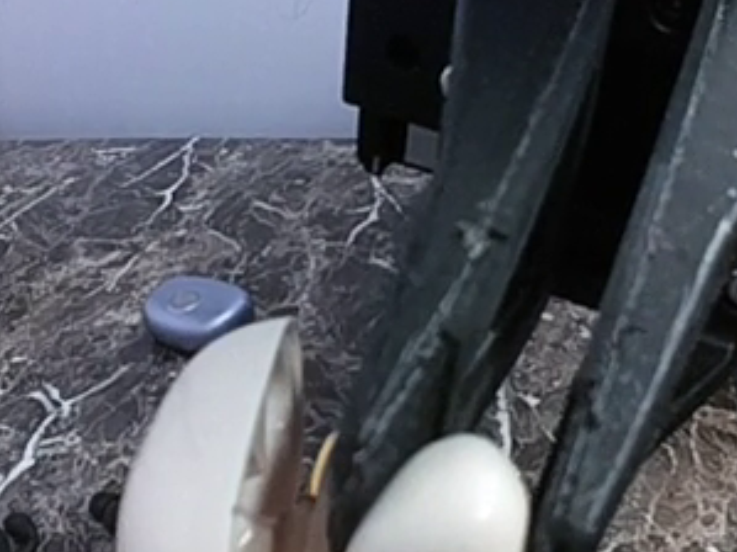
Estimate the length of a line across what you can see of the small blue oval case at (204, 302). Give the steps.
True size: about 5.0 cm
Endpoints: (152, 332), (234, 286)
Size in the image = sqrt((234 - 152)^2 + (332 - 286)^2) = 94 px
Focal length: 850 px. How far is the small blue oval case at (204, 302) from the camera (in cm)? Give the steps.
Distance from the camera = focal length * true size / size in the image = 850 * 5.0 / 94 = 45.2 cm
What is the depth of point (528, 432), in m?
0.369
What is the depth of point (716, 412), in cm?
37.2
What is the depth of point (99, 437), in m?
0.377
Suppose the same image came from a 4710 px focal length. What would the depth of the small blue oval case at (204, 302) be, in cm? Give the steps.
Distance from the camera = focal length * true size / size in the image = 4710 * 5.0 / 94 = 250.5 cm
